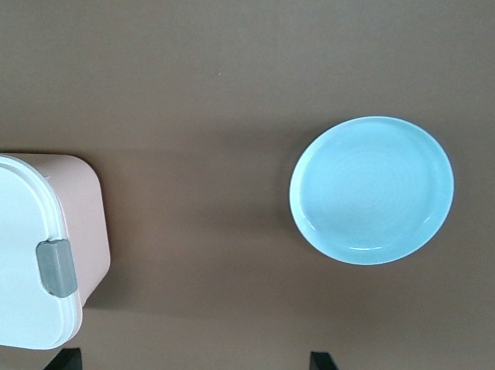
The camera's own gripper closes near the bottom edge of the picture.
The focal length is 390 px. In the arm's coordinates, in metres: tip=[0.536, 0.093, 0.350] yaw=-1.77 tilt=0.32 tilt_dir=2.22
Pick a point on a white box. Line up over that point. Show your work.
White box: at (5, 243)
Going straight down, the gripper lands at: (272, 171)
Offset right in the image ≈ -0.273 m
Offset up in the image ≈ -0.052 m
Image right, in the arm's axes = (cos(yaw), sin(yaw)) = (cos(-1.77), sin(-1.77)) = (-0.198, -0.980)
Image up, in the arm's axes = (-sin(yaw), cos(yaw)) = (0.980, -0.198)
Move = offset right * image right + offset up * image up = -0.273 * (-0.198, -0.980) + (-0.052) * (0.980, -0.198) = (0.003, 0.278) m
Target = tip + move = (0.536, 0.093) + (0.003, 0.278) = (0.539, 0.371) m
Distance to move = sqrt(0.003^2 + 0.278^2) = 0.278 m
Already lined up (within 0.02 m)? 0.278 >= 0.02, so no
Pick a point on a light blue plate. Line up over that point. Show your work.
Light blue plate: at (373, 187)
Going straight down, the gripper lands at: (272, 171)
Offset right in the image ≈ 0.122 m
Offset up in the image ≈ -0.014 m
Image right, in the arm's axes = (cos(yaw), sin(yaw)) = (cos(-1.77), sin(-1.77)) = (-0.198, -0.980)
Image up, in the arm's axes = (-sin(yaw), cos(yaw)) = (0.980, -0.198)
Move = offset right * image right + offset up * image up = 0.122 * (-0.198, -0.980) + (-0.014) * (0.980, -0.198) = (-0.038, -0.117) m
Target = tip + move = (0.536, 0.093) + (-0.038, -0.117) = (0.498, -0.024) m
Distance to move = sqrt((-0.038)^2 + (-0.117)^2) = 0.123 m
Already lined up (within 0.02 m)? 0.123 >= 0.02, so no
